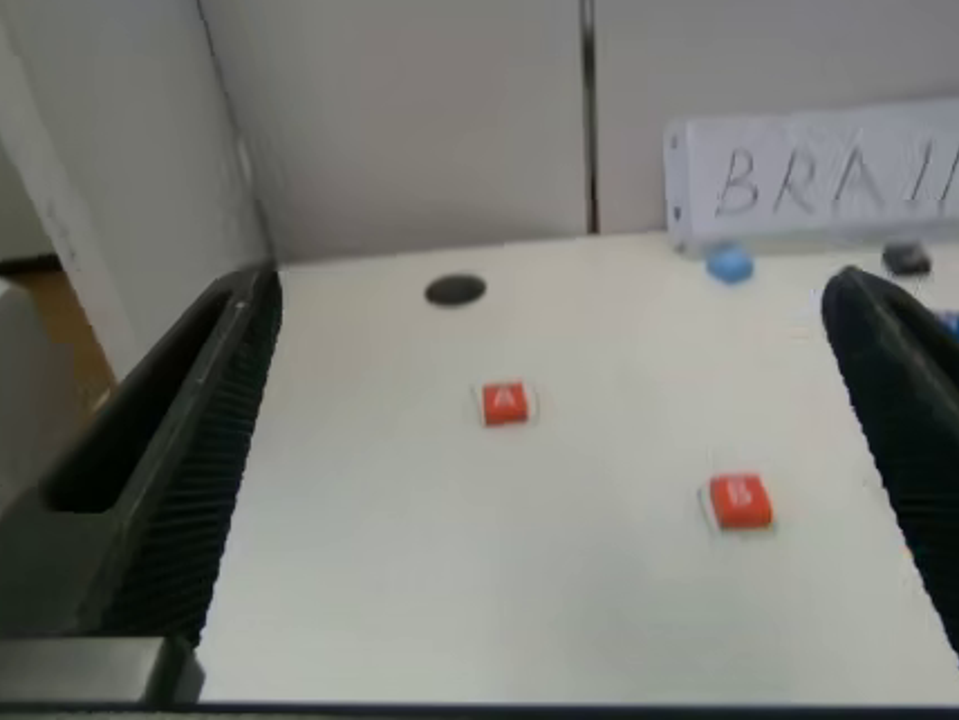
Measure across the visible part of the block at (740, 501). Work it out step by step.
True size ≈ 3.4 cm
Edges: (709, 504), (767, 499)
Size in pixels = √((767 − 709)² + (504 − 499)²) = 58 px
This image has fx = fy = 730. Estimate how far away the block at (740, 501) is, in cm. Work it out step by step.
Distance from the camera = focal length × true size / size in pixels = 730 × 3.4 / 58 = 42.8 cm
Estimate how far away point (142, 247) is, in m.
0.509
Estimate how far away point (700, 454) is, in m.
0.481
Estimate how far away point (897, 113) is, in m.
0.668
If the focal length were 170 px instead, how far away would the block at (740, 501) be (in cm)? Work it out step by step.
Distance from the camera = focal length × true size / size in pixels = 170 × 3.4 / 58 = 10.0 cm
